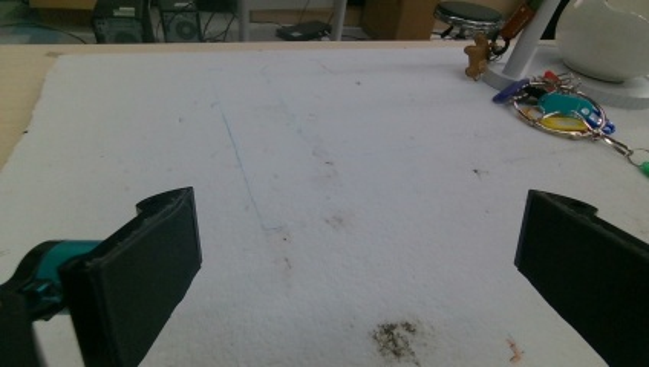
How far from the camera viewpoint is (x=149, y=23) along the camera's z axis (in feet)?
4.400

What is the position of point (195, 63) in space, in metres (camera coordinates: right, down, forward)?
(-0.131, -0.122, 0.336)

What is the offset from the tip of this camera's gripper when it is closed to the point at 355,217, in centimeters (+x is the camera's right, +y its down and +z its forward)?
(1.0, 1.4, 9.2)

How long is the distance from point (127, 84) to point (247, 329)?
24.9 centimetres

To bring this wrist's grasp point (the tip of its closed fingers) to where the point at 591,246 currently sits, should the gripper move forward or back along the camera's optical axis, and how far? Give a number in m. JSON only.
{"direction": "back", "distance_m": 0.043}

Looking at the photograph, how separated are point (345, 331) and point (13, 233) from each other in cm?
17.5

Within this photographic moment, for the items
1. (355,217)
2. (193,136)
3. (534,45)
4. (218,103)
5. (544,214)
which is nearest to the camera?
(544,214)

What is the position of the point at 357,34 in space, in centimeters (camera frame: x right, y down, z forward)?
(25.3, -115.7, 256.5)

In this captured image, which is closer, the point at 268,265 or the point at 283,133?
the point at 268,265

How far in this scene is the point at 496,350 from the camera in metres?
0.154

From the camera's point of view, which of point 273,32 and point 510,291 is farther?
point 273,32

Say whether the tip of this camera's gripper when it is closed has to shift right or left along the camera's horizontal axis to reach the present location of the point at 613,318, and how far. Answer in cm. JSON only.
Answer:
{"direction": "right", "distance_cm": 4.8}

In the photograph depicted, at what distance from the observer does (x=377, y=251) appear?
0.189 meters

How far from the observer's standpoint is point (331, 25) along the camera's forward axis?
222.0 centimetres

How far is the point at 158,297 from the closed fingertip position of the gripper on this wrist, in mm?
65

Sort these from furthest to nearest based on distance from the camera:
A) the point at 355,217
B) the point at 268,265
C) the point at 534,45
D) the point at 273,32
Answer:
the point at 273,32
the point at 534,45
the point at 355,217
the point at 268,265

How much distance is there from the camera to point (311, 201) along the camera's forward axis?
212 millimetres

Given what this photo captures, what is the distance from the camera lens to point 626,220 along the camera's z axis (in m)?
0.236

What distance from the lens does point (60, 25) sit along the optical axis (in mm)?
1929

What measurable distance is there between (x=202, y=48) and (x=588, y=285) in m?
0.417

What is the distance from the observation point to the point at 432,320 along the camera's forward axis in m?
0.161

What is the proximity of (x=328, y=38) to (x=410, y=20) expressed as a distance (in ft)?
1.761

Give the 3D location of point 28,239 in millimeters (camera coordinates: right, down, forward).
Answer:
(-150, 28, 167)

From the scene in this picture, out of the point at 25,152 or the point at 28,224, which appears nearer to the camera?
the point at 28,224

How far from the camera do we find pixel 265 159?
0.237 meters

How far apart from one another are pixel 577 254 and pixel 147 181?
215 mm

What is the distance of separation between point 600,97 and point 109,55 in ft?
1.775
